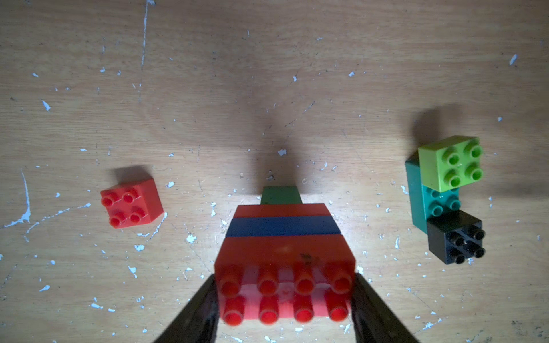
Q: After turning the printed photo 180 degrees, which side of the lime brick at (449,157) is the blue brick at (311,224) on, left or right?
(A) left (B) right
A: B
Q: If a hand at the photo's centre reaches for the lime brick at (449,157), does it go left or right?
(A) left (B) right
A: B
